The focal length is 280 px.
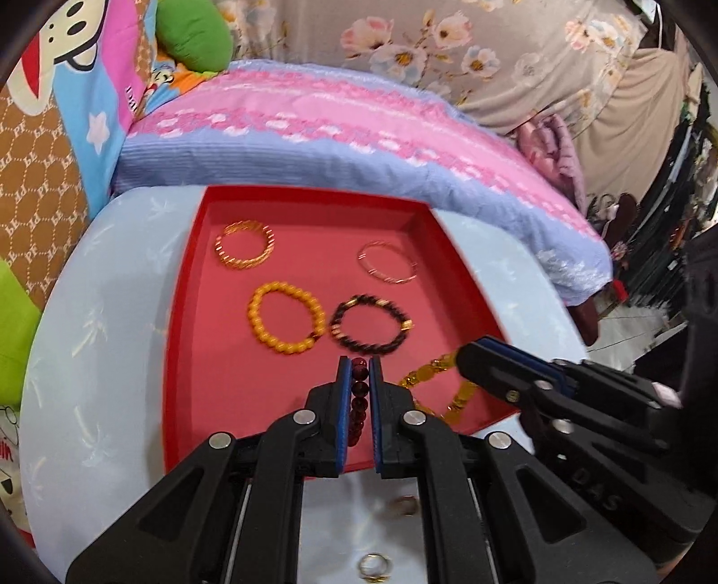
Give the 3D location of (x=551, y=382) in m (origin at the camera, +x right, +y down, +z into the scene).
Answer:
(0.080, 0.038, 0.090)

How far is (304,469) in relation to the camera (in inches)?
2.55

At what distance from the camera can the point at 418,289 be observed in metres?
0.276

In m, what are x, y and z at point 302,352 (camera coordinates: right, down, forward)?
(-0.042, 0.045, 0.200)

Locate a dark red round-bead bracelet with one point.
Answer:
[358, 402]

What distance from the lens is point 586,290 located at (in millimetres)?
565

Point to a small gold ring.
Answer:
[375, 565]

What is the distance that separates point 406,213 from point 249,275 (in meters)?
0.186

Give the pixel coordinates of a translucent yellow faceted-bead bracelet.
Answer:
(427,374)

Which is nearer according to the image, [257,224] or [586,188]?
[257,224]

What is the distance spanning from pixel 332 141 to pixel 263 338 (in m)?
0.322

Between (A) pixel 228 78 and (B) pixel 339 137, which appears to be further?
(A) pixel 228 78

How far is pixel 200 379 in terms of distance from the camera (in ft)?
0.534

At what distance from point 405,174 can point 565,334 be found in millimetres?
336

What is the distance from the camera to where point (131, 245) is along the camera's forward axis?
20.8 cm

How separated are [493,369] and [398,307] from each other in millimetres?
150

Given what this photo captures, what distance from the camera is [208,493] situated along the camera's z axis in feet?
0.144

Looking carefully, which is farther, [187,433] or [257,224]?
[257,224]

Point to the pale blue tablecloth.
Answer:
(103, 360)

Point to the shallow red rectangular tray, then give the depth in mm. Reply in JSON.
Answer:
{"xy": [453, 252], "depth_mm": 260}

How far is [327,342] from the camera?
0.694ft

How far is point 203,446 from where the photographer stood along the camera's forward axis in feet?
0.198
